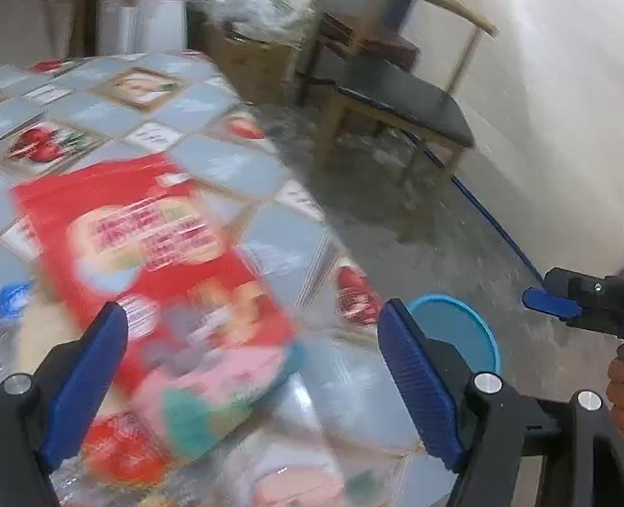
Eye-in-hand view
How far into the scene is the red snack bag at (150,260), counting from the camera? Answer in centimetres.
It's roughly 22.9cm from the lens.
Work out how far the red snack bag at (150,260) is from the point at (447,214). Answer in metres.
Roughly 1.369m in a straight line.
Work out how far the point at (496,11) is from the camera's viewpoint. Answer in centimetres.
I'd say 125.3cm.
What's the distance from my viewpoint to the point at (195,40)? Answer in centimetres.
The point at (195,40) sits about 146.9cm away.
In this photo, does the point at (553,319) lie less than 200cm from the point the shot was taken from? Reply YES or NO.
YES
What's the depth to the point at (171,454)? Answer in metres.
About 0.180m.
